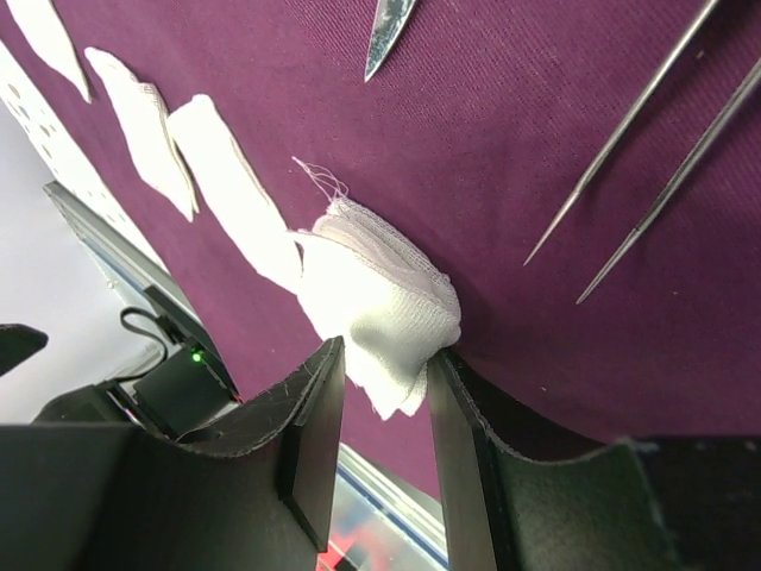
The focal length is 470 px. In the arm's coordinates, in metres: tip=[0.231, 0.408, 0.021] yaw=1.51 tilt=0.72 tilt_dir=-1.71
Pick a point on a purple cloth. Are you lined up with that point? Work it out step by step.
Purple cloth: pixel (497, 95)
Going straight down, the gripper lands at: (385, 349)
Error right in the picture ≈ 0.022 m
Error up in the picture ≈ 0.086 m
Picture right, in the arm's axes = (cos(yaw), sin(yaw)) = (cos(1.51), sin(1.51)) = (0.061, 0.998)
Picture up, in the arm's axes = (-sin(yaw), cos(yaw)) = (-0.998, 0.061)
Move = error right × picture right + error up × picture up = 0.022 × (0.061, 0.998) + 0.086 × (-0.998, 0.061) = (-0.084, 0.027) m
Goal = tip + move = (0.231, 0.408) + (-0.084, 0.027) = (0.147, 0.435) m
Distance to move = √((-0.084)² + 0.027²) = 0.088 m
Lined up (within 0.02 m)? 0.088 ≥ 0.02, so no
